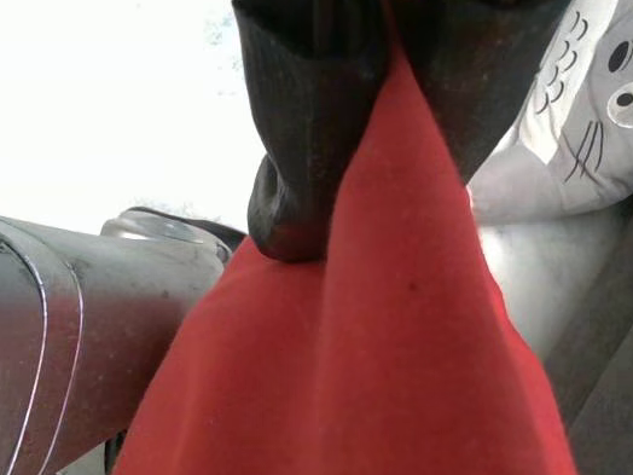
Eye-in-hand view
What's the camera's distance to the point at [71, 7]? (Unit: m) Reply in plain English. About 0.646m from the camera.
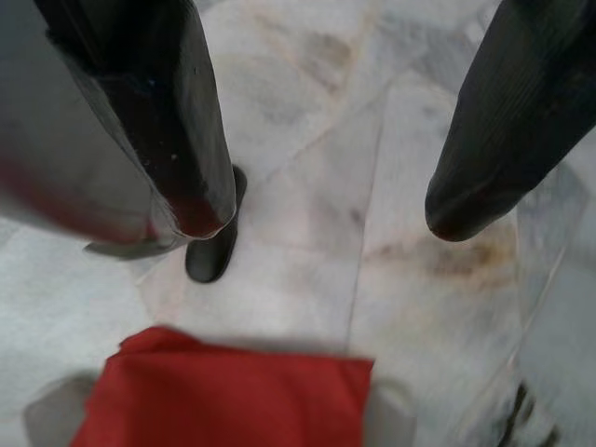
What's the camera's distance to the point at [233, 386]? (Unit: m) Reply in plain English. About 0.450m from the camera.
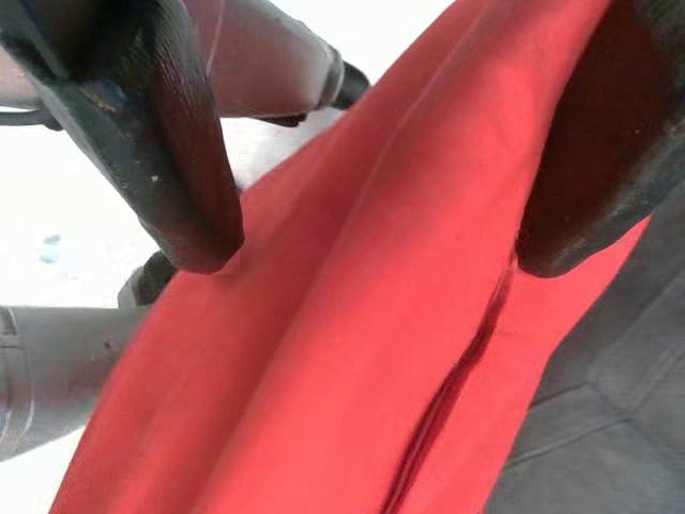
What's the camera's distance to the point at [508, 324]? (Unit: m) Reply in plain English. About 0.095m from the camera.
